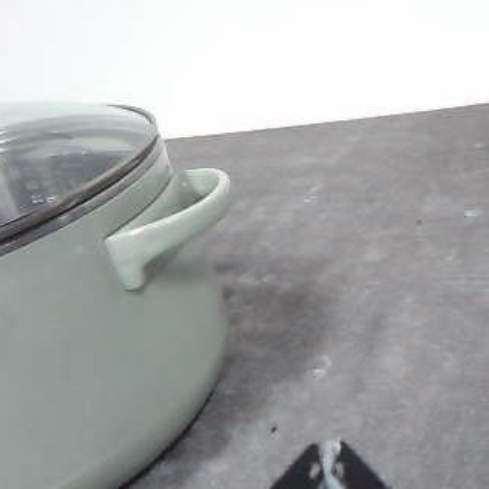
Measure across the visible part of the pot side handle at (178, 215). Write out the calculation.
Actual size ≈ 6.3 cm
Opposite edges: (115, 268), (225, 176)
Size in pixels = √((225 − 115)² + (268 − 176)²) = 143 px
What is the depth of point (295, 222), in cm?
56.9
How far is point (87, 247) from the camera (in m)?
0.269
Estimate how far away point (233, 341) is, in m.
0.427
